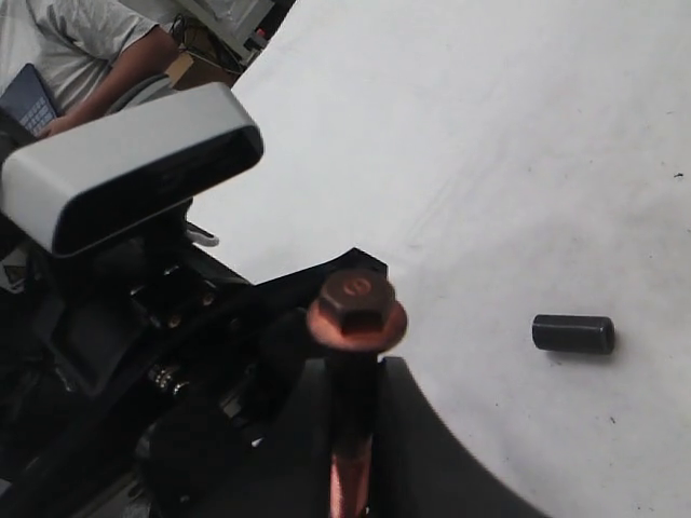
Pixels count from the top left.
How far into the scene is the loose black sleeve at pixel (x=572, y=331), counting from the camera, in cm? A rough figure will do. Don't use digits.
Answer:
twenty-five centimetres
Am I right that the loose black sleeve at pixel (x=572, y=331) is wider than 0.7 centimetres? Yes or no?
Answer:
yes
